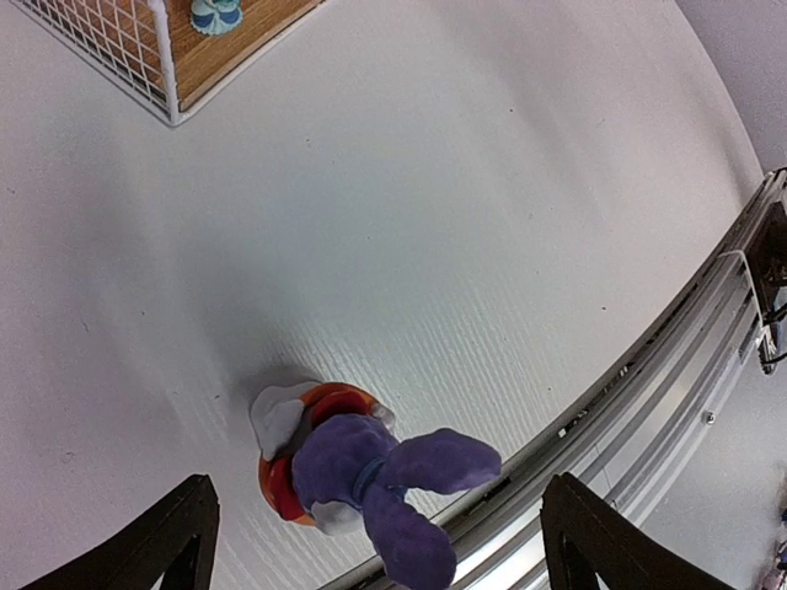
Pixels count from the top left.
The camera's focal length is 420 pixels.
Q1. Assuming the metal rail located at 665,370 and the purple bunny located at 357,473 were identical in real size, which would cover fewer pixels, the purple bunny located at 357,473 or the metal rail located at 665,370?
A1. the metal rail

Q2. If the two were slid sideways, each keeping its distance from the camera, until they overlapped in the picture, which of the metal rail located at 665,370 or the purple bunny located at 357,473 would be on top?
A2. the purple bunny

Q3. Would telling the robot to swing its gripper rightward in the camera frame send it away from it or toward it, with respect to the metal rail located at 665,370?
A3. toward it

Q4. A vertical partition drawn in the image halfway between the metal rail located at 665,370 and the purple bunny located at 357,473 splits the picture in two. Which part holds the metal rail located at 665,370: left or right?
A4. right

